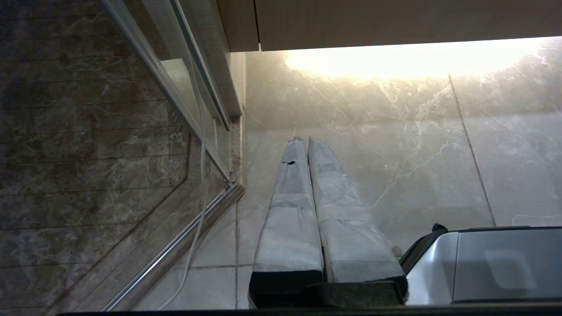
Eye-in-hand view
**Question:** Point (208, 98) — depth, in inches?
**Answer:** 21.0 inches

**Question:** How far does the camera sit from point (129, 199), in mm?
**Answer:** 653 millimetres

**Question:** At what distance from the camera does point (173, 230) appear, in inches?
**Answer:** 24.2 inches

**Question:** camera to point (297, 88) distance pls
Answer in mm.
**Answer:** 790 millimetres

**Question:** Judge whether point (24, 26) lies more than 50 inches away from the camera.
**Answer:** no

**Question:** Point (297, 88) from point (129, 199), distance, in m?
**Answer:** 0.507 metres

